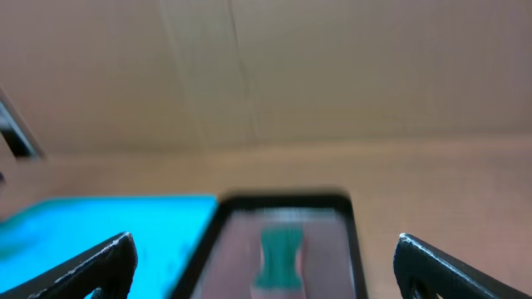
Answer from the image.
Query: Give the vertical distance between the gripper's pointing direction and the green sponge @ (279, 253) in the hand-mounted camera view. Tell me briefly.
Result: Looks like 17.8 cm down.
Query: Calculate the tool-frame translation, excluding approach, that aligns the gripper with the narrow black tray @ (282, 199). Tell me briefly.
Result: Go 2.6 cm right and 16.4 cm down.
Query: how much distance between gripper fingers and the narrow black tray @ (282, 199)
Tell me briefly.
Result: My estimate: 30.8 cm.
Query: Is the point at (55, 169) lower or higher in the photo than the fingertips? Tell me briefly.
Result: The point at (55, 169) is higher in the photo.
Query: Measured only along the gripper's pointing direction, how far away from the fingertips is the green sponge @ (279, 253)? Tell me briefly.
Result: 17.0 cm or so.
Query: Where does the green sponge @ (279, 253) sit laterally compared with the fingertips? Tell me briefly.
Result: Around 1.8 cm right.
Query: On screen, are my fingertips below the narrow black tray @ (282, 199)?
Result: Yes.
